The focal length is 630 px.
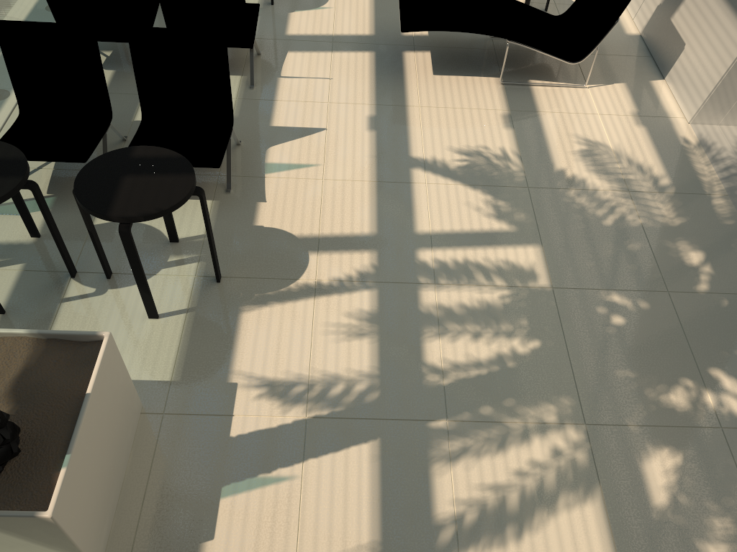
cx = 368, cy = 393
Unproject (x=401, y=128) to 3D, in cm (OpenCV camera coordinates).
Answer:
(29, -230, 545)

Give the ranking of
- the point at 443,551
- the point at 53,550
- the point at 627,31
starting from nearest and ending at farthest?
1. the point at 53,550
2. the point at 443,551
3. the point at 627,31

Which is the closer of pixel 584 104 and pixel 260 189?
pixel 260 189

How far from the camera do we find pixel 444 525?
328 centimetres

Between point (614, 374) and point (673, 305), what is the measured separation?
846 millimetres

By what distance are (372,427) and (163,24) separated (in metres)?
5.24

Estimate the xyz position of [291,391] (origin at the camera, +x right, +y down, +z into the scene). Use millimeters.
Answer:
(-458, -8, 3747)

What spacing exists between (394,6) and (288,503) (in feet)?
19.7

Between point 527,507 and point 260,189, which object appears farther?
point 260,189

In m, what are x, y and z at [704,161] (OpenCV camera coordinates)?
(2.87, -1.98, 5.36)

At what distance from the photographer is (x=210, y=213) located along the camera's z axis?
4666 millimetres

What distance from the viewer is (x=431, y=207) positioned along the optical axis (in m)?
4.83

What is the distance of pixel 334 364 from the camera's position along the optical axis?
388cm

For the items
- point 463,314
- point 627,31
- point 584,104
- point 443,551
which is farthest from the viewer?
point 627,31

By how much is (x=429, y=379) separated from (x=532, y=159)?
8.38 feet

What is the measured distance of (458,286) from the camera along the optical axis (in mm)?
4335

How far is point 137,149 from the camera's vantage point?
3.80 metres

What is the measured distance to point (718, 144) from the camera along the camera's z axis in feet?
18.1

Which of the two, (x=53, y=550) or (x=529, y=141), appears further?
(x=529, y=141)

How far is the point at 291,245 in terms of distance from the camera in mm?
4504

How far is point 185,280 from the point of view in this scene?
425 cm

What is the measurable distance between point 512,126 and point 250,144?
2.29m

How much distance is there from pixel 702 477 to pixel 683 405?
1.62 feet
